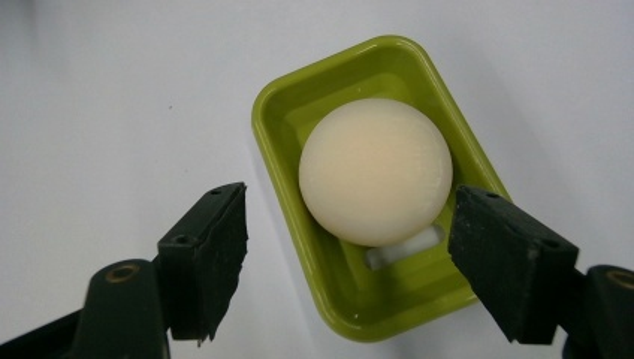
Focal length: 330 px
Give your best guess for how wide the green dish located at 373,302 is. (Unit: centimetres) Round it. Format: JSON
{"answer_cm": 9}

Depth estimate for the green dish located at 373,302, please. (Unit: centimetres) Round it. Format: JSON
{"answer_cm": 15}

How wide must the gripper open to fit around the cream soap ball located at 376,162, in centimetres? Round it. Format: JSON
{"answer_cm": 7}

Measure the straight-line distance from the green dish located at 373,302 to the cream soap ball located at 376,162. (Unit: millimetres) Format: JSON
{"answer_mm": 64}

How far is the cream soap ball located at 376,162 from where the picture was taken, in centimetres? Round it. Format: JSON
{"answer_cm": 13}

